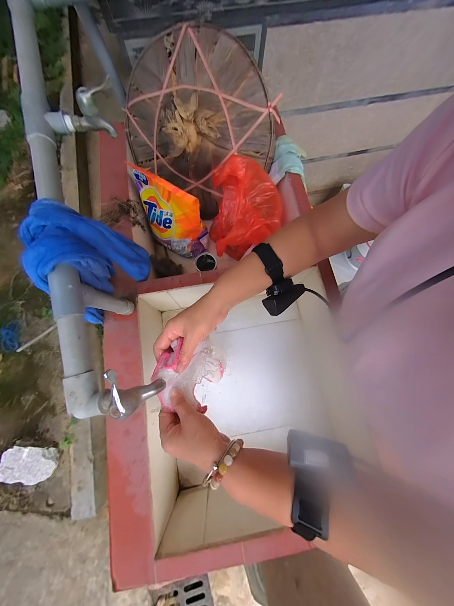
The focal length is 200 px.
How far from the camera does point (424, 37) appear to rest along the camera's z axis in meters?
0.657

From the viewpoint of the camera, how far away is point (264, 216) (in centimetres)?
55.0

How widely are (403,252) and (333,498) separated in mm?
264

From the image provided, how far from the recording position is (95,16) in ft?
1.561

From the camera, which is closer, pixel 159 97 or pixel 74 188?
pixel 159 97

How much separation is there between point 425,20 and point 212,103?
0.745 meters

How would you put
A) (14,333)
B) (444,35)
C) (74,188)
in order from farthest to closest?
(74,188) → (14,333) → (444,35)

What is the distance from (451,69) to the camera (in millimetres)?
746

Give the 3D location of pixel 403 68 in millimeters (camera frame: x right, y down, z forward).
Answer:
(644, -856, 731)

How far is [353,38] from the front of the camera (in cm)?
61.6

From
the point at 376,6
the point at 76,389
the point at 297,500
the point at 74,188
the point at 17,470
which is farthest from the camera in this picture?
the point at 74,188

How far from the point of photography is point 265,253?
30.1 centimetres

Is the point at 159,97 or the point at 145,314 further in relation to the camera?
the point at 145,314

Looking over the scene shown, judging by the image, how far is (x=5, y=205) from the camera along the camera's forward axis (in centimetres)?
159.1

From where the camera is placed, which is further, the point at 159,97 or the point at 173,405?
the point at 159,97

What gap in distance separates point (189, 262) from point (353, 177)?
1155mm

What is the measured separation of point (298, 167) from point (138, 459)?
2.766ft

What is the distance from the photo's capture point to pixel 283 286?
31.8 cm

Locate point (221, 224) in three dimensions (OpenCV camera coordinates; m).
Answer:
(-0.016, -0.242, 0.615)

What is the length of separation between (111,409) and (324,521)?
25.3cm

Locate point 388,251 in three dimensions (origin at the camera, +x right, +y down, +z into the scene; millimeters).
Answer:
(147, -47, 182)

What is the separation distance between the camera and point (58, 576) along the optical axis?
0.945 meters

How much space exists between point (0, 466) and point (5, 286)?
109.0cm
